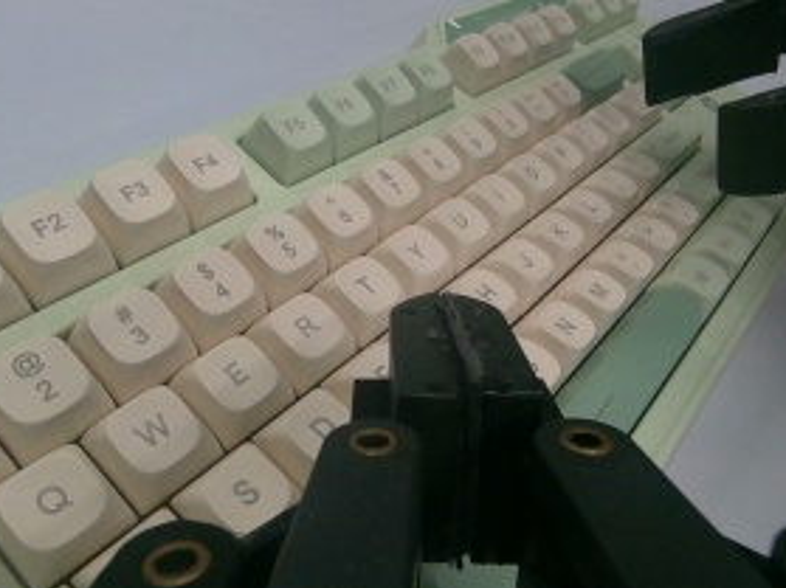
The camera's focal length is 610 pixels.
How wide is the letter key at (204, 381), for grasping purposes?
1.6 centimetres.
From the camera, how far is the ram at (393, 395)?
Not in frame.
